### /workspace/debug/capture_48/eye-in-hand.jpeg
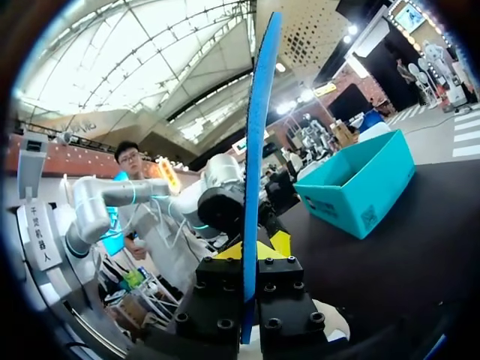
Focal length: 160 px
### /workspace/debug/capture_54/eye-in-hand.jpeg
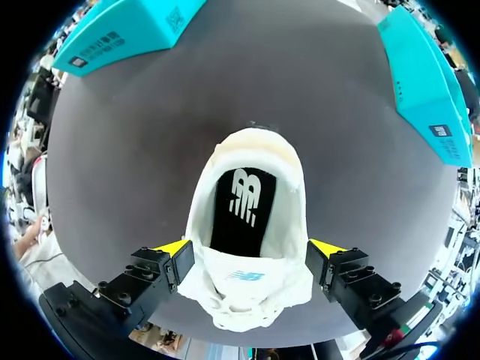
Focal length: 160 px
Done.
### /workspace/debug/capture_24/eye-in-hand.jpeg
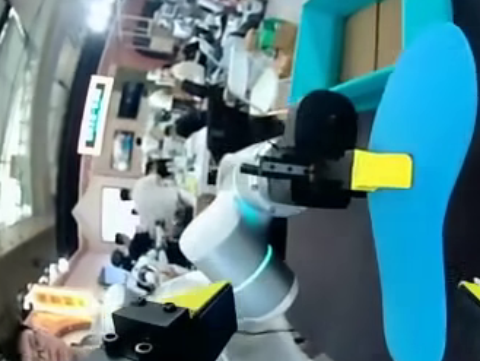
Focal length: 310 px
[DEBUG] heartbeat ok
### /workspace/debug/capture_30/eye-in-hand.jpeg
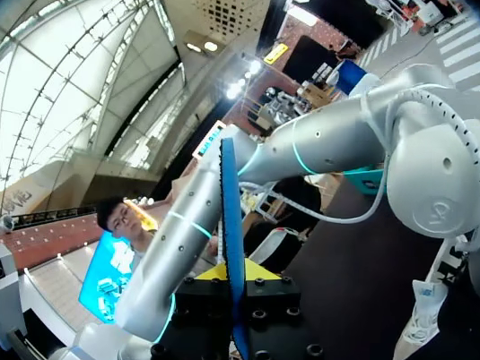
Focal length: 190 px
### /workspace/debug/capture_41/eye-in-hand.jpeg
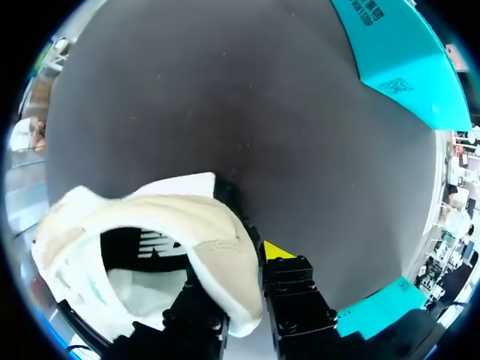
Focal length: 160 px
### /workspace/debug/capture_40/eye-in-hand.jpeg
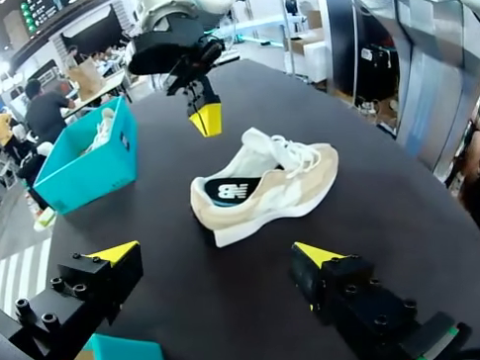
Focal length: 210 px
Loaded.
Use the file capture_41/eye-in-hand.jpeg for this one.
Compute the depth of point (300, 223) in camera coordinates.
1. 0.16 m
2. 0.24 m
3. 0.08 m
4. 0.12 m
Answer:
1
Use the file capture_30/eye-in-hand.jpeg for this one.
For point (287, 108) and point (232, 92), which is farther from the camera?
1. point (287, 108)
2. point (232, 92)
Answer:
2
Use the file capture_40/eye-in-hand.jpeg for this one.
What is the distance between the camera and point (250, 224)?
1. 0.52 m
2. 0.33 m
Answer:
2
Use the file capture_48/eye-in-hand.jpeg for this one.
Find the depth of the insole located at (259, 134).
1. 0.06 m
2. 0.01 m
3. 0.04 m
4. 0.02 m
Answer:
1
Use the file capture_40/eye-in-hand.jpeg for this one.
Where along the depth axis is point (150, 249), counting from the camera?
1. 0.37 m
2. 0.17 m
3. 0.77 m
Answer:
1
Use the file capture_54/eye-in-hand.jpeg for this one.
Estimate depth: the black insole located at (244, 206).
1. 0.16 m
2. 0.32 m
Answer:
1
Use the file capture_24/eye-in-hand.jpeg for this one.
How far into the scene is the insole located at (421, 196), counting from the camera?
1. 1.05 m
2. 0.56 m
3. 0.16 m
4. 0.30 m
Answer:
3
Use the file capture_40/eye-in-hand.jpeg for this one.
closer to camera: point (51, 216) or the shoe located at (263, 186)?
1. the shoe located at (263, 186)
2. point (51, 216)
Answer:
1
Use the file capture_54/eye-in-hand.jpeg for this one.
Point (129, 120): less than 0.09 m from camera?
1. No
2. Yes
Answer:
1
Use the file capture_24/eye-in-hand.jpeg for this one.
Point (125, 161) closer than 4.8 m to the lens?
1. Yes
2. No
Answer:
2
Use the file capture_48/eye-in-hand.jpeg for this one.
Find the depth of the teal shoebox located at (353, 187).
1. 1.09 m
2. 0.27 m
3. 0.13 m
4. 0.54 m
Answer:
2
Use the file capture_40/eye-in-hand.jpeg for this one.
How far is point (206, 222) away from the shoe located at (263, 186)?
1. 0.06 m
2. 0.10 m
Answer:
2
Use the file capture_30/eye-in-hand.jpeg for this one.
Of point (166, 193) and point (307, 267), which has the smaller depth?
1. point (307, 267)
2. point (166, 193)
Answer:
1
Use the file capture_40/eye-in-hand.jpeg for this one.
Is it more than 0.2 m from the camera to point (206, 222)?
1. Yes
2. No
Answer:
1
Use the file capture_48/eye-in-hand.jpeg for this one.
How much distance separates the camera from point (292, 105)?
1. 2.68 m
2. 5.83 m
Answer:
2
